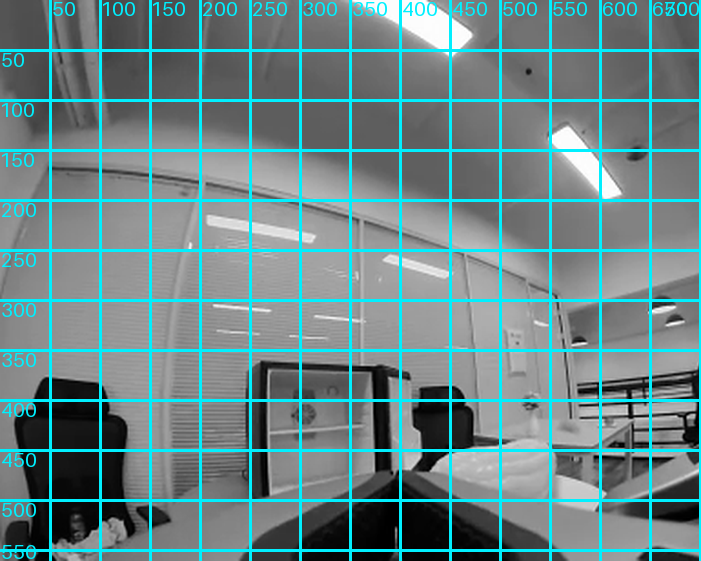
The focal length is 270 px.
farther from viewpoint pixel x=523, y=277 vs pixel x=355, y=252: pixel x=523, y=277
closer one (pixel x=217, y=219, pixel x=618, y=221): pixel x=217, y=219
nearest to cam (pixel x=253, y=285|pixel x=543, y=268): pixel x=253, y=285
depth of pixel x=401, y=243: 2.13 metres
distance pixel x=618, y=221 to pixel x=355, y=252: 3.85 metres
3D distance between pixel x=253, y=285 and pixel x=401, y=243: 1.14 metres
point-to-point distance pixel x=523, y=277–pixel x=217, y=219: 3.02 metres
